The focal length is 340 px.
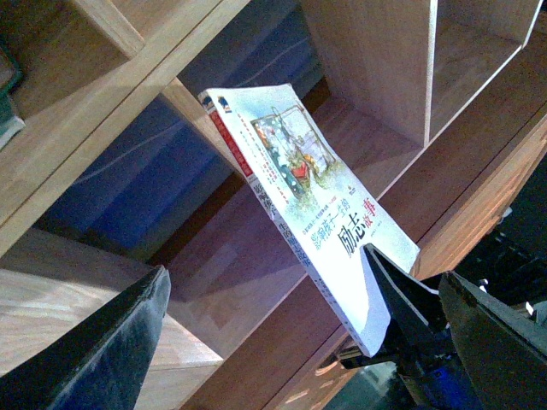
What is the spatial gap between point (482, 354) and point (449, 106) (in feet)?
2.71

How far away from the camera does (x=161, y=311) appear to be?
0.10 metres

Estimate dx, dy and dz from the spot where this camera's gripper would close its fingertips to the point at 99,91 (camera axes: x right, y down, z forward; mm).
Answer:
(-131, -104, 136)

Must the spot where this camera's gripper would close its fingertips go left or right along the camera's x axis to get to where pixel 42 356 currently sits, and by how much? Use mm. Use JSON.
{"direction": "left", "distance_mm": 53}

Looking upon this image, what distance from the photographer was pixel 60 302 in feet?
1.61

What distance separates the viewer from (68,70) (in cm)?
26.5

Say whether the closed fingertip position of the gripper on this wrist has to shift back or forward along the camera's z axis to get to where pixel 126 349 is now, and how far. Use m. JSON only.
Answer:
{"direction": "back", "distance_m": 0.024}

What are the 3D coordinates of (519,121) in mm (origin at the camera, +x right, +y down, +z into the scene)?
(631, -224, 866)

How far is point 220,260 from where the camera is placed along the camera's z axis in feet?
2.73

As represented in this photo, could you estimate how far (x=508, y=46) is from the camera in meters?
0.81

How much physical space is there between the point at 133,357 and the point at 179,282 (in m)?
0.81

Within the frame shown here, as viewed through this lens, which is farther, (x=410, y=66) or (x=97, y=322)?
(x=410, y=66)

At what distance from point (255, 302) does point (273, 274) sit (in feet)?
0.24

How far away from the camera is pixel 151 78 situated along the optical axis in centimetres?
25.3

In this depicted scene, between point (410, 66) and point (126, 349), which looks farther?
point (410, 66)

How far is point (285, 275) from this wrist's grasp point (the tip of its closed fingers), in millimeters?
673

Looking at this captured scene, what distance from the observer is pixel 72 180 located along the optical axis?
26.3cm

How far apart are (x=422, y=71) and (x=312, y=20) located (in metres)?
0.26

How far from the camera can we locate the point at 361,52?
0.65 meters

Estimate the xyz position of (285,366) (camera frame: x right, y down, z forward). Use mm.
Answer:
(31, 384, 831)

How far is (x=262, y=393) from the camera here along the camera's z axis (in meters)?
0.83

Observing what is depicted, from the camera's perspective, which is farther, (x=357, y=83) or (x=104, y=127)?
(x=357, y=83)

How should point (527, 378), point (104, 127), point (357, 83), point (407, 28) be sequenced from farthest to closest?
point (357, 83)
point (407, 28)
point (104, 127)
point (527, 378)

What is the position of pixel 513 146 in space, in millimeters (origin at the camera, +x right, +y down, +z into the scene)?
(607, -159, 854)

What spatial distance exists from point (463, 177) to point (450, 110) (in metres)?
0.18

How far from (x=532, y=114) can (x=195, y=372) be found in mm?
1013

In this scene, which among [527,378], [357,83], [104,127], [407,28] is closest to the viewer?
[527,378]
